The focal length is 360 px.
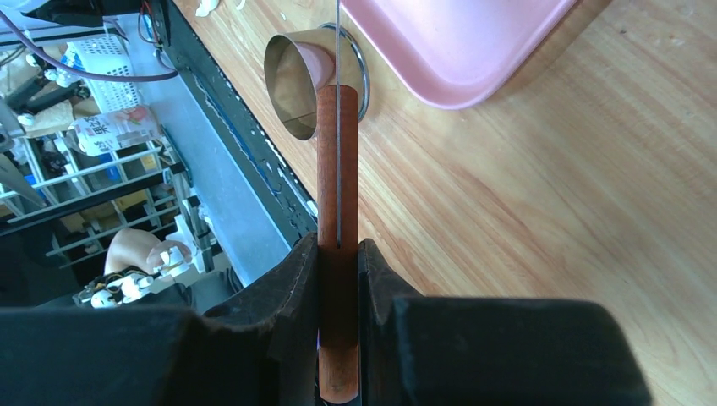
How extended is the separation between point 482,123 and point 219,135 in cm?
43.5

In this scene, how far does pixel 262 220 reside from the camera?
510mm

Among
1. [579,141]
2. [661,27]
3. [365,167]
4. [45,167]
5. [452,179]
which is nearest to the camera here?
[661,27]

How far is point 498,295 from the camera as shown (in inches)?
7.98

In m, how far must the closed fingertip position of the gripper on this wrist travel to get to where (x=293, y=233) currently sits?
0.29

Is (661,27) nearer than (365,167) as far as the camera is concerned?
Yes

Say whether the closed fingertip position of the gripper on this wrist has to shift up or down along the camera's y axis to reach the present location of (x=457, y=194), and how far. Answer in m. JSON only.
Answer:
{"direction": "up", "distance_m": 0.021}

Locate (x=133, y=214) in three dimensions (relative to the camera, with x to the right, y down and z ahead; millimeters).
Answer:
(-2586, 156, 4199)

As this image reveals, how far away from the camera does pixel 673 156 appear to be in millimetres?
116

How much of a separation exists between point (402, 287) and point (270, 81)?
20.3 cm

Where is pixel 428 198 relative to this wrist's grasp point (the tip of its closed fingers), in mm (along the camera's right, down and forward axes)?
(50, -20, 68)

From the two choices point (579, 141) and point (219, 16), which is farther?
point (219, 16)

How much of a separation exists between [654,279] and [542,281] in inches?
1.84

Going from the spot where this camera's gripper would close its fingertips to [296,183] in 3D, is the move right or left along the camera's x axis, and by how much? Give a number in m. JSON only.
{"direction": "left", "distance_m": 0.054}

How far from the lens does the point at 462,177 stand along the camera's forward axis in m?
0.19

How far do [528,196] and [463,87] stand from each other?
0.06 metres

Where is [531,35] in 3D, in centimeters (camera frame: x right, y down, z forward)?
(6.5, -6.1, 13.3)

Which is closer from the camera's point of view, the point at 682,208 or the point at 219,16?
the point at 682,208

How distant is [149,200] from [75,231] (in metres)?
0.81

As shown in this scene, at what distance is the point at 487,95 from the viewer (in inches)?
5.64

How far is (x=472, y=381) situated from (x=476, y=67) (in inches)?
6.02

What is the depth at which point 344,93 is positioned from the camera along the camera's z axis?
117 mm

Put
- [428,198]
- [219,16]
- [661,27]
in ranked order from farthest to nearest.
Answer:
[219,16] > [428,198] > [661,27]

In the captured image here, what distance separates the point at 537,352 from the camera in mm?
32

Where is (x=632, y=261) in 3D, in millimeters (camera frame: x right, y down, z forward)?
(107, 23, 138)

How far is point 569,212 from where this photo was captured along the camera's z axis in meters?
0.15

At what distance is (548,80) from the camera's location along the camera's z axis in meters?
0.14
